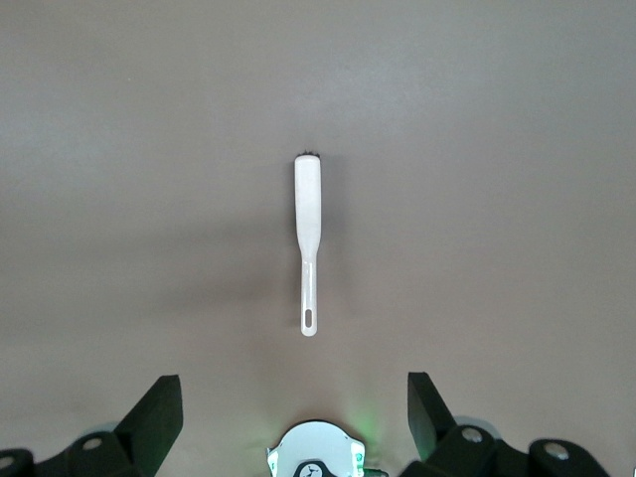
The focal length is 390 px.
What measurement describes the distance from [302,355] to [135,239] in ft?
1.169

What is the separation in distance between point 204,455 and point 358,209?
579 mm

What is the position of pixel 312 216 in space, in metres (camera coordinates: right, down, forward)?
(-0.012, -0.037, 0.601)

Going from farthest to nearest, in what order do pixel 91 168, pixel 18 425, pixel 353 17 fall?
pixel 18 425, pixel 91 168, pixel 353 17

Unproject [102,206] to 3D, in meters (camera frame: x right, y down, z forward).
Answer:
(-0.363, -0.056, 0.637)

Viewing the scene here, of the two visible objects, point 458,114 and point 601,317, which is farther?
point 601,317

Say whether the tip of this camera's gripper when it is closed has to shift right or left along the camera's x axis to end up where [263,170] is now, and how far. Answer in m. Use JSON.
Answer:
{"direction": "left", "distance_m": 0.081}

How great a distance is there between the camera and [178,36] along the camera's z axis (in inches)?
22.44

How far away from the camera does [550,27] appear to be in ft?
1.852

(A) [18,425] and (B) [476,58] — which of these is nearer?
(B) [476,58]

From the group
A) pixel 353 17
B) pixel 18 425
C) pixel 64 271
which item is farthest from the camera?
pixel 18 425

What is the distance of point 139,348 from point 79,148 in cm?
36.2

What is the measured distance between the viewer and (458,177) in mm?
622

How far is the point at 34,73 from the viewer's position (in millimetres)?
584

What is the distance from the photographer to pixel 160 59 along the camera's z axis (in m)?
0.578

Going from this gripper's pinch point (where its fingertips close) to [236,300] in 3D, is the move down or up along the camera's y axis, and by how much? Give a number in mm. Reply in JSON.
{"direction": "down", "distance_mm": 47}

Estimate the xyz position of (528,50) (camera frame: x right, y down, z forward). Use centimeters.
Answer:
(31.2, -28.6, 57.2)

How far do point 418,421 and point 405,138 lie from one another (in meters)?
0.532

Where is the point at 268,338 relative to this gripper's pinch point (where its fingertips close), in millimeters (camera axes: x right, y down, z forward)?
(-83, 119, 534)

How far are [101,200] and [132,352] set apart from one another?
11.12 inches

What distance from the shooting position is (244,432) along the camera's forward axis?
74.9cm

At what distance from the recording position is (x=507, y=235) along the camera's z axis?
64.5cm

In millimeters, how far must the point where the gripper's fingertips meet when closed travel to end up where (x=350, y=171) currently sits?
491

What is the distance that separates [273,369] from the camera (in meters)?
0.713

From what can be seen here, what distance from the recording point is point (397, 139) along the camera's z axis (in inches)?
23.89

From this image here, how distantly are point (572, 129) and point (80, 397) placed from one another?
98.9cm
